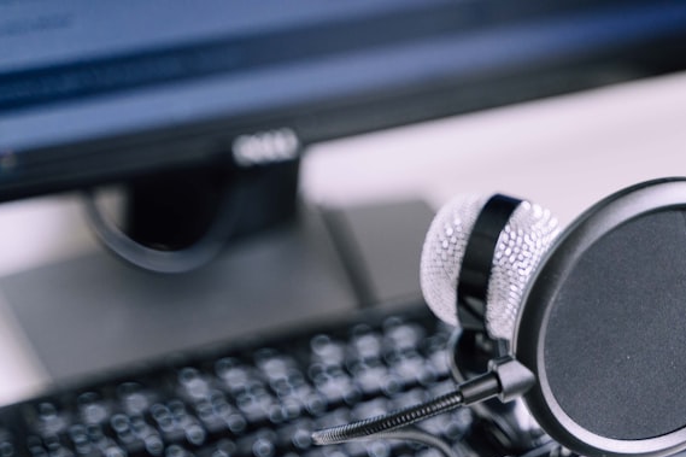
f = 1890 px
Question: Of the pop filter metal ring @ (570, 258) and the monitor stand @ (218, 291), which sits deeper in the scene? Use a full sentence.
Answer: For the pop filter metal ring @ (570, 258) versus the monitor stand @ (218, 291), the deeper object is the monitor stand.

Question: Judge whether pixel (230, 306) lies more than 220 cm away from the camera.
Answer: Nope.

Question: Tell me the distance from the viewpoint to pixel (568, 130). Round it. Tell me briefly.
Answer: The z-distance from the camera to pixel (568, 130) is 111 cm.

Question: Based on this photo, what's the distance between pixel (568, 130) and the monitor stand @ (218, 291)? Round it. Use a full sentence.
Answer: The Euclidean distance from pixel (568, 130) to the monitor stand @ (218, 291) measures 27 cm.

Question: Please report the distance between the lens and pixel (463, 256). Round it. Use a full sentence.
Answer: Seen from the camera, pixel (463, 256) lies at a depth of 64 cm.

